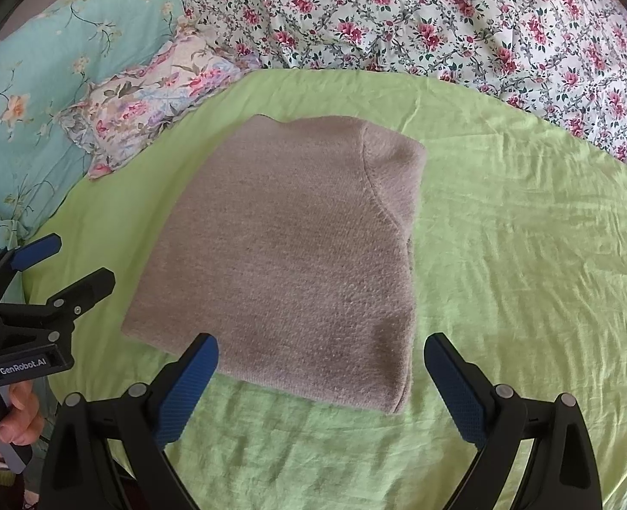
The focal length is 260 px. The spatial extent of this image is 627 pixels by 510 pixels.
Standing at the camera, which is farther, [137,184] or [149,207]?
[137,184]

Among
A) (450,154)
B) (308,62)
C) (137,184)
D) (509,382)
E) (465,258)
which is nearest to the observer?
(509,382)

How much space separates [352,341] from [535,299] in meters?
0.182

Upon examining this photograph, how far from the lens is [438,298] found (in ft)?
0.666

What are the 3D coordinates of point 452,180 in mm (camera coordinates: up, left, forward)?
(90, -165, 273)

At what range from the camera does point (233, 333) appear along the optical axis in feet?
0.558

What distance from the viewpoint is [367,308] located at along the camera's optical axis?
164 mm

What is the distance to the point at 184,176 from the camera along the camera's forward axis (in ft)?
1.134

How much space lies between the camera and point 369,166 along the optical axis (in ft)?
0.745

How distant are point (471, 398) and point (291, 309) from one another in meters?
0.129

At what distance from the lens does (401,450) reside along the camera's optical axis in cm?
14.0

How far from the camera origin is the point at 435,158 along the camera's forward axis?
0.952ft

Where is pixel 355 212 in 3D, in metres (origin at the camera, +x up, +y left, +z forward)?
(0.032, -0.031, 0.193)

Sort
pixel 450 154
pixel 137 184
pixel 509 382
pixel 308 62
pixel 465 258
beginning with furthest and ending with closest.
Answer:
pixel 308 62 → pixel 137 184 → pixel 450 154 → pixel 465 258 → pixel 509 382

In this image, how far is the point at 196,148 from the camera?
1.248 ft

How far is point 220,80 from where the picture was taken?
481 millimetres

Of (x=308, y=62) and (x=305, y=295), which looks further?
(x=308, y=62)

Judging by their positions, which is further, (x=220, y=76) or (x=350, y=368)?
(x=220, y=76)

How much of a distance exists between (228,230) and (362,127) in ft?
0.570

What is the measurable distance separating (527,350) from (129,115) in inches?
28.31

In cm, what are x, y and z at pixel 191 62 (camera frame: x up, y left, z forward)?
(43.2, 27.5, 42.6)

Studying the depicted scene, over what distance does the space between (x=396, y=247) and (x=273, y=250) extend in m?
0.085

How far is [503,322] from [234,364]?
0.217 metres
